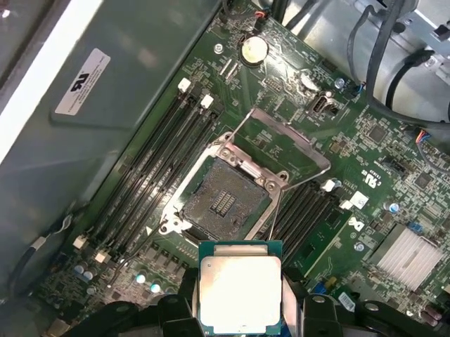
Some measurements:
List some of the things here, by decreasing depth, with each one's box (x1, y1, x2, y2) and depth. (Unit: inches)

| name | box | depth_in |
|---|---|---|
| silver heatsink | [371, 225, 443, 291] | 9.3 |
| black memory slot | [98, 97, 196, 245] | 9.1 |
| black cable | [386, 49, 435, 110] | 9.1 |
| green computer motherboard | [35, 16, 450, 324] | 9.0 |
| black memory slot | [112, 114, 202, 250] | 8.9 |
| black memory slot | [120, 116, 215, 253] | 8.9 |
| black cable | [417, 142, 450, 175] | 8.7 |
| black cable | [347, 5, 376, 84] | 8.7 |
| black cable | [221, 0, 255, 20] | 7.8 |
| black cable | [366, 0, 450, 130] | 6.0 |

